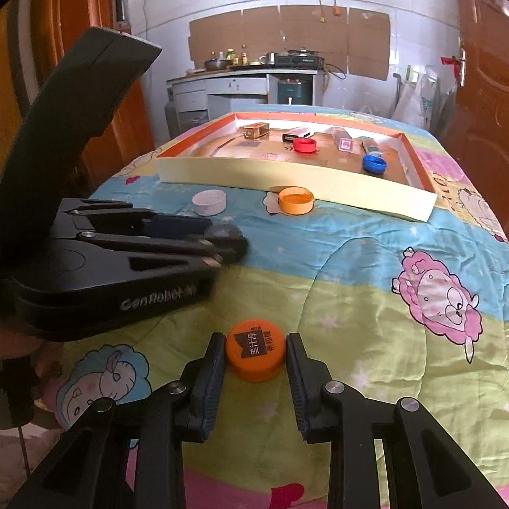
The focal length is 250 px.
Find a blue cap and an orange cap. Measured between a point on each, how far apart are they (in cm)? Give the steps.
Blue cap: pixel (373, 164), depth ≈ 24.3 cm
Orange cap: pixel (254, 346), depth ≈ 11.3 cm
Offset in the image plane ≈ 20.9 cm
Depth offset = 24.3 - 11.3 = 13.0 cm
Distance = √(offset in the image plane² + depth offset²) = √(20.9² + 13.0²) = 24.6 cm
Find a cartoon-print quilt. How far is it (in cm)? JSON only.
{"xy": [424, 311], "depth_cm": 13.4}
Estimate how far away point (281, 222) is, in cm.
20.0
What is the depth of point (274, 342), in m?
0.113
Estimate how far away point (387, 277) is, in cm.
15.5
